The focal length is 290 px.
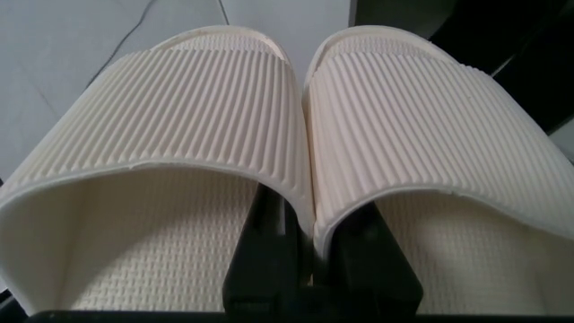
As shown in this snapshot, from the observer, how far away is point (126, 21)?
1182 mm

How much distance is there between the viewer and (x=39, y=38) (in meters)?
1.183

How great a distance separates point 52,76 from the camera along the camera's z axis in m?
1.082

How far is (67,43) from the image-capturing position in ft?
3.776

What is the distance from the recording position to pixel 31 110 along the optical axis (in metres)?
1.026

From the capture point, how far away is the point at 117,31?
3.792ft

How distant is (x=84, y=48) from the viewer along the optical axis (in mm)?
1126

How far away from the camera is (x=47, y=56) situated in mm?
1132
